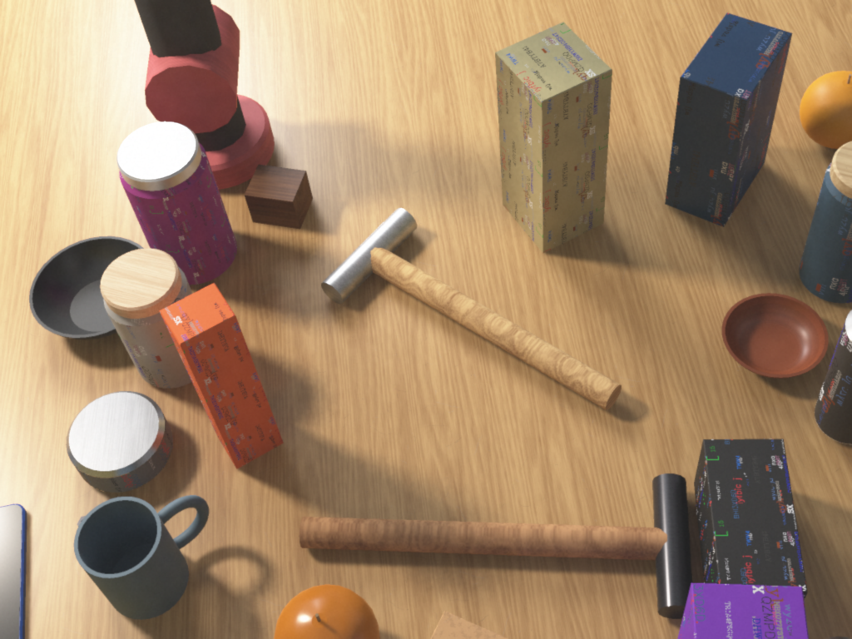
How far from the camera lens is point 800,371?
96.3cm

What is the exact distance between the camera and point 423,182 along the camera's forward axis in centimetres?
115.7

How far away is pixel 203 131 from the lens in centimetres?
111.9

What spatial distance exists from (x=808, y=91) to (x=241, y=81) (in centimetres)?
59.8

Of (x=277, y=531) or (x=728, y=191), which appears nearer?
(x=277, y=531)

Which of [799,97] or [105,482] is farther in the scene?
[799,97]

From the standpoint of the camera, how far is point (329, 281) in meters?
1.059

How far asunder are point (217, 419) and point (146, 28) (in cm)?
38.3

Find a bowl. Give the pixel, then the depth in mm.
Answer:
(775, 335), 1007 mm

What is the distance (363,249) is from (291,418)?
0.178m

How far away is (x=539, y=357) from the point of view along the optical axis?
0.993m

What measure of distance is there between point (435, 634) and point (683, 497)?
230mm

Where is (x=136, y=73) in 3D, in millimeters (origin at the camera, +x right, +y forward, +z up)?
(-327, 1294, 277)

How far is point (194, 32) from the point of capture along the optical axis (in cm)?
104.4

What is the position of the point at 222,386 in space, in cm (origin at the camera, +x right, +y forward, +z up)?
(-15.8, 89.0, -5.2)

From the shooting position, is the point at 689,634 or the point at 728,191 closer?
the point at 689,634

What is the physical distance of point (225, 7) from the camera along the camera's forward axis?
4.424ft

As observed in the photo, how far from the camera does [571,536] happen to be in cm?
89.0
